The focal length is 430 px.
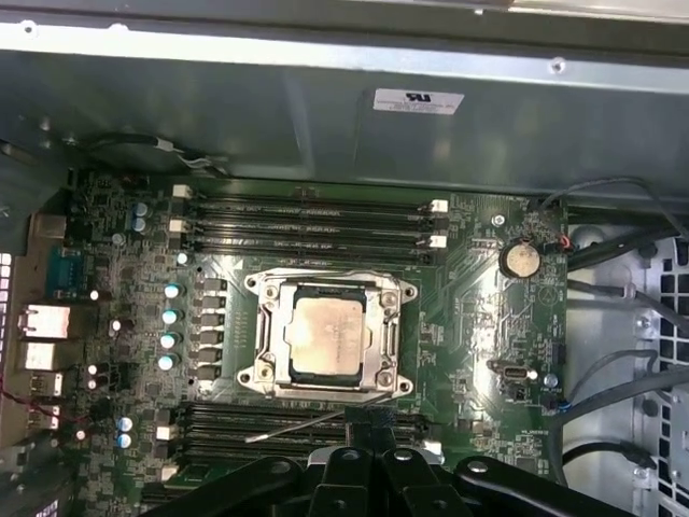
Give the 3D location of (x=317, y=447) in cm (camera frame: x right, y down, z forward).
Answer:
(-1.6, 10.7, 24.7)

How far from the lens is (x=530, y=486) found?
3.92 inches

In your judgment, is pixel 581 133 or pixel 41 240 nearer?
pixel 581 133

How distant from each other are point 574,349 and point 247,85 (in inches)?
9.82

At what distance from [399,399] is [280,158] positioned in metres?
0.155

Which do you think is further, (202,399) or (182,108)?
(202,399)

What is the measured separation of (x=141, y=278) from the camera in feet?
0.840

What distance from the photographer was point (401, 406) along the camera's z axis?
25.4 centimetres

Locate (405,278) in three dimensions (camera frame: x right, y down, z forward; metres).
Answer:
(0.037, 0.009, 0.259)

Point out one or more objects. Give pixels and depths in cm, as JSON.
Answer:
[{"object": "green motherboard", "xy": [474, 324], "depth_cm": 25.7}, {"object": "cpu", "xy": [325, 335], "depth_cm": 24.8}]

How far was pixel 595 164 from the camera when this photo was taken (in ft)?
0.669

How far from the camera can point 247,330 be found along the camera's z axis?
0.254 meters

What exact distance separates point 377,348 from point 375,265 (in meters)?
0.049

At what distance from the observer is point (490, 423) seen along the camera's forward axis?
0.832 ft

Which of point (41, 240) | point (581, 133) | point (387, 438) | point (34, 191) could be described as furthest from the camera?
point (41, 240)

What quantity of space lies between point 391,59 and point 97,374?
0.773 ft

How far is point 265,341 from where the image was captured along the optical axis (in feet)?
0.820

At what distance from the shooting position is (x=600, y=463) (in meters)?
0.266
